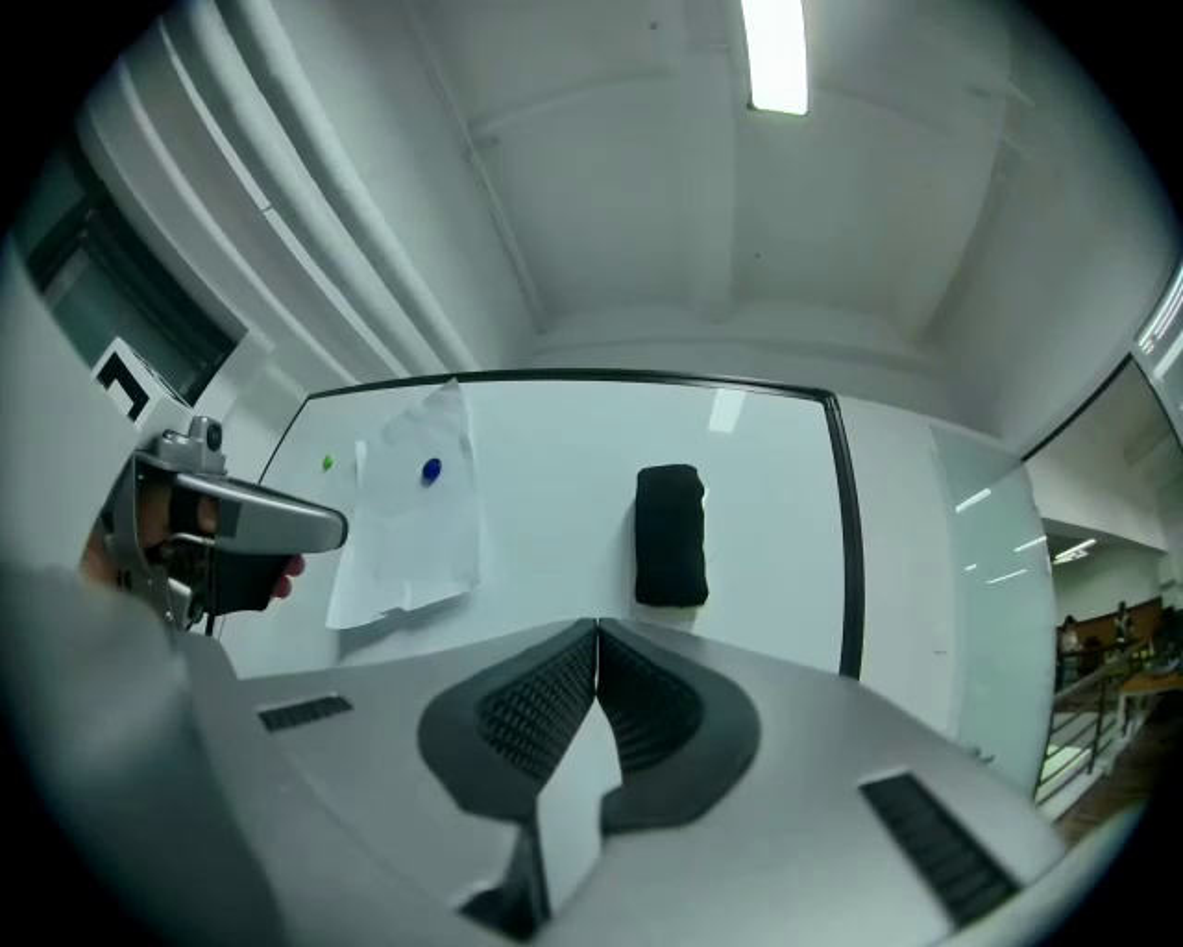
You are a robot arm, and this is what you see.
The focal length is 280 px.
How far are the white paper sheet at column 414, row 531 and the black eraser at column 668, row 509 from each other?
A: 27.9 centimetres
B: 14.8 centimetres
A

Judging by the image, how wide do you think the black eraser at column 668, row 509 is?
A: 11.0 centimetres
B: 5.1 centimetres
B

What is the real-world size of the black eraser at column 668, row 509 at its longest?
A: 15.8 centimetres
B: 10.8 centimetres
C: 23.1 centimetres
B

